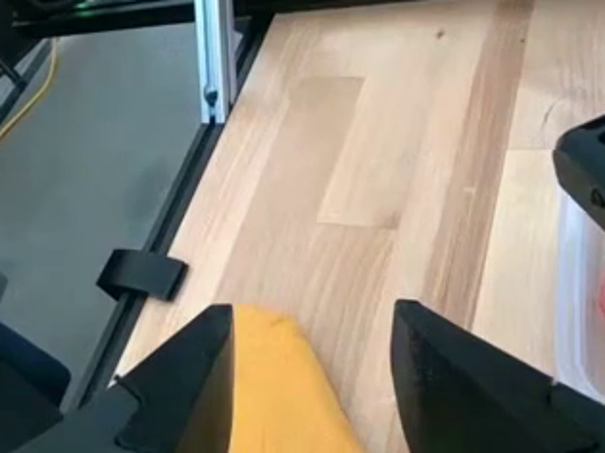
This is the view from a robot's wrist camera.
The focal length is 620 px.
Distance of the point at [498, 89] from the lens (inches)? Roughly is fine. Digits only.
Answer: 14
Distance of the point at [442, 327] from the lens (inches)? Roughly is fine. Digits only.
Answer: 4
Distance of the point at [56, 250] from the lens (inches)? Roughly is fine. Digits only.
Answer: 63
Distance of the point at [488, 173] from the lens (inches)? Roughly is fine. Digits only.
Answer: 13
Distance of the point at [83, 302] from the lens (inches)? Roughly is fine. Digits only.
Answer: 58
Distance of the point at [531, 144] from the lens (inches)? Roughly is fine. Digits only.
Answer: 13
